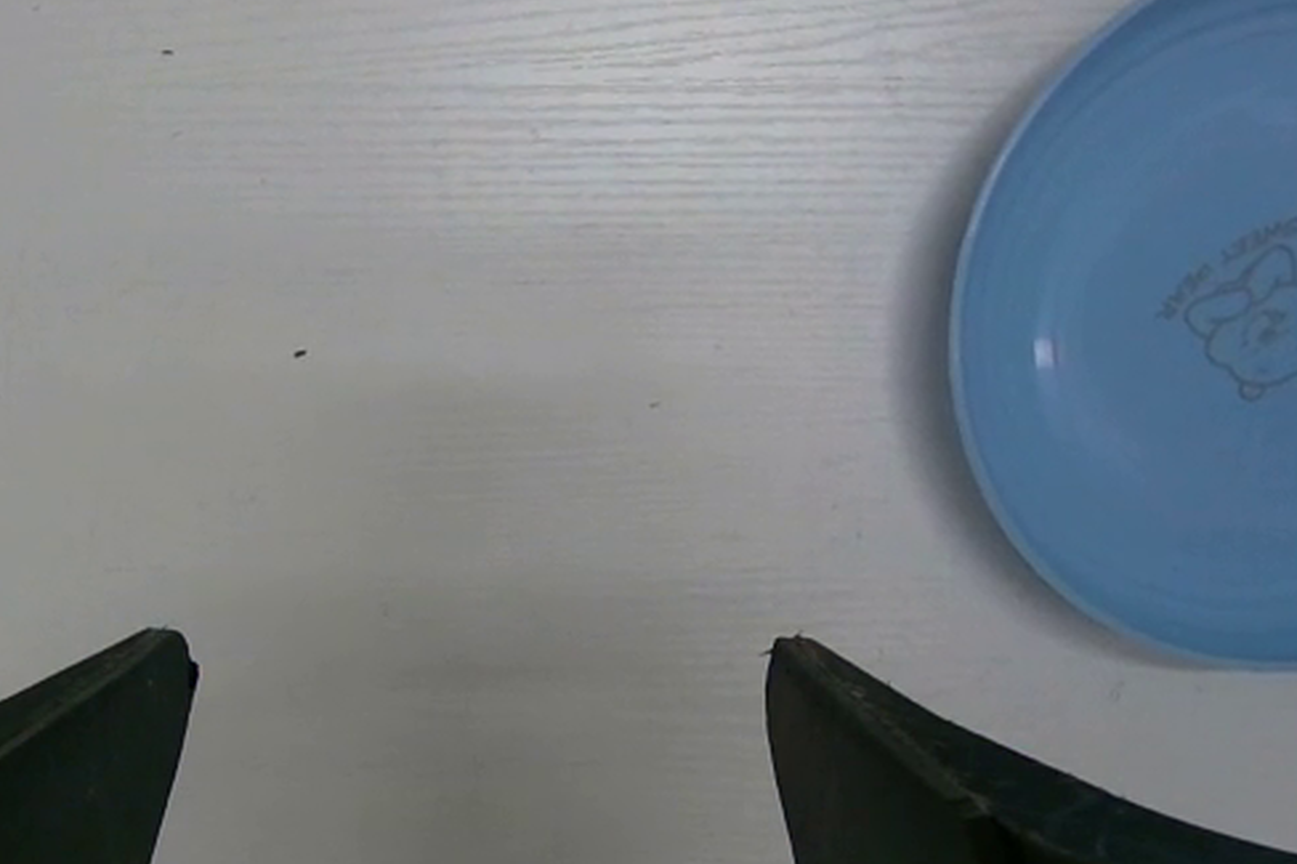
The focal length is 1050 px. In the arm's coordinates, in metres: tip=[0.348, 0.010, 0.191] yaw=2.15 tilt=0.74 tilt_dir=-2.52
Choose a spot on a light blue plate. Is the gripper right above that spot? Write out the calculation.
Light blue plate: at (1170, 277)
Where the gripper would land: (515, 510)
Error right in the picture ~ 0.190 m
Error up in the picture ~ 0.071 m
Picture right, in the arm's axes = (cos(yaw), sin(yaw)) = (cos(2.15), sin(2.15)) = (-0.547, 0.837)
Picture up, in the arm's axes = (-sin(yaw), cos(yaw)) = (-0.837, -0.547)
Move = error right * picture right + error up * picture up = 0.190 * (-0.547, 0.837) + 0.071 * (-0.837, -0.547) = (-0.163, 0.120) m
Goal = tip + move = (0.348, 0.010) + (-0.163, 0.120) = (0.185, 0.130) m
Distance to move = sqrt((-0.163)**2 + 0.120**2) = 0.202 m
Lined up (within 0.02 m)? 0.202 >= 0.02, so no
